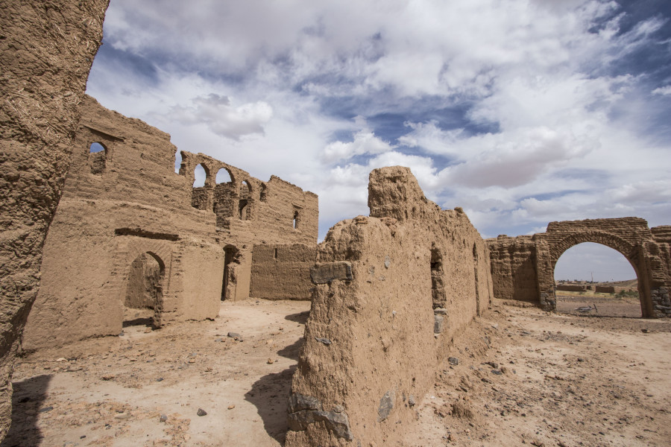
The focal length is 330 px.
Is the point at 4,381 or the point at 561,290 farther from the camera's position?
the point at 561,290

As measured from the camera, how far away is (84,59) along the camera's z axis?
2.12 metres

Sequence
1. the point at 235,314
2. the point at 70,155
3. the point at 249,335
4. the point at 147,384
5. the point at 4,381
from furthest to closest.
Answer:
the point at 235,314 > the point at 249,335 > the point at 147,384 > the point at 70,155 > the point at 4,381

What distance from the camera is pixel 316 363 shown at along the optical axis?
9.60 ft

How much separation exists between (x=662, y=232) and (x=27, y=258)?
765 inches

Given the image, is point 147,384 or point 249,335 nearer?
point 147,384

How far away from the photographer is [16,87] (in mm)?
1716

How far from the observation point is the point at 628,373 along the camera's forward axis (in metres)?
5.99

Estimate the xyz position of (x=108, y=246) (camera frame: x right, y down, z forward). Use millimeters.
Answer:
(-4460, 461, 6430)

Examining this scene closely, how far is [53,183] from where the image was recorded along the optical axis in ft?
6.11

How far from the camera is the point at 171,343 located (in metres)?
6.92

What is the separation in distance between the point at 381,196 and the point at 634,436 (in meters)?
4.10

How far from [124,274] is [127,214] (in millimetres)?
1349

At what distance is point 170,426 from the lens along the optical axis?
11.3 ft

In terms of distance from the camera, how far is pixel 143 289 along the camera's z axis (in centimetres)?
1085

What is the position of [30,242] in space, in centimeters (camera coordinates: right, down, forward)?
(-161, 10, 173)

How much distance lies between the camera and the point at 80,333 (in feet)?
19.4

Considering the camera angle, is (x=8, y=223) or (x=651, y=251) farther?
(x=651, y=251)

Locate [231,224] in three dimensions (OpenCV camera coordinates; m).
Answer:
(-4.41, 0.05, 13.88)

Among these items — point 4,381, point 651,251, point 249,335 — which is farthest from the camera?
point 651,251

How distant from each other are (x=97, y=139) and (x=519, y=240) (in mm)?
17499

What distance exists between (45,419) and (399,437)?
12.2 feet

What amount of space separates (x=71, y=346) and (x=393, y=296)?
19.2ft
